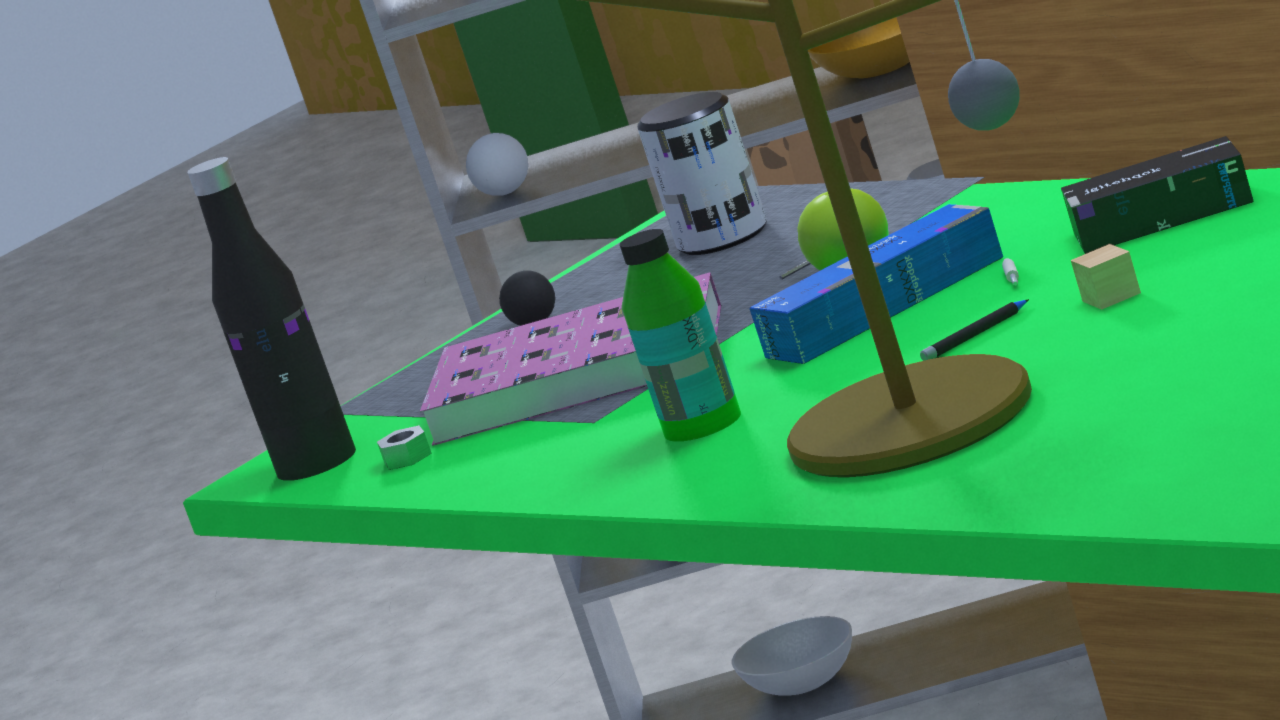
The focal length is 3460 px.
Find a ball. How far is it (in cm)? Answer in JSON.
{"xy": [527, 297], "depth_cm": 261.5}
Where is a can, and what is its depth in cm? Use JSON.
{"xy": [702, 173], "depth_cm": 265.1}
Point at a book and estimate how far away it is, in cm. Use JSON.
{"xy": [538, 369], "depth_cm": 243.2}
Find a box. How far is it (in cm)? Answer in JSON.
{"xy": [901, 273], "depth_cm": 238.5}
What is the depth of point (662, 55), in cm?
691.3
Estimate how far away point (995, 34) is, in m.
2.990
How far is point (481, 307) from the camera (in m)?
3.687
